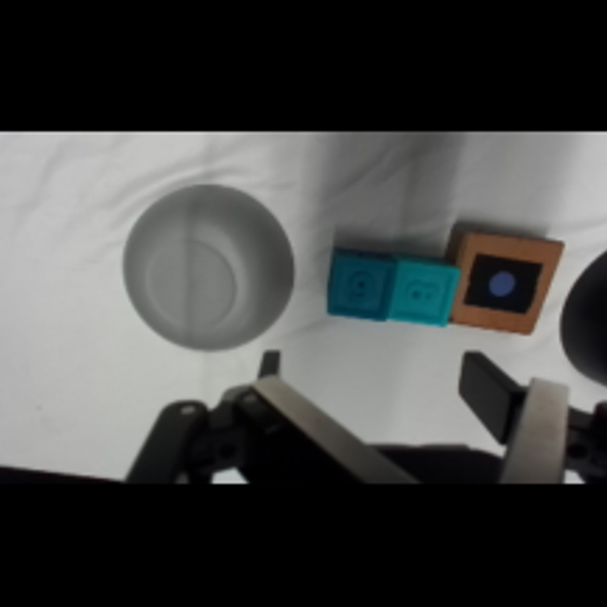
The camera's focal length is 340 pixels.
### how much behind the grey bowl at x=208, y=267 is the point at x=289, y=300
No need to be exact.
7 cm

### what is distance between the grey bowl at x=208, y=267 and the point at x=289, y=300
No need to be exact.
10 cm

### How far is the point at x=376, y=415 from where the picture was taken? No need to be exact.
41 cm

### Depth of the point at x=283, y=208 from the viewer? No need to be exact.
35 cm

### depth from camera for the point at x=144, y=328
No need to be exact.
39 cm

### What distance separates the point at x=297, y=370 from the camera? No need to be exact.
40 cm

### What's the camera depth reading for the point at x=437, y=197? No need to be exact.
34 cm

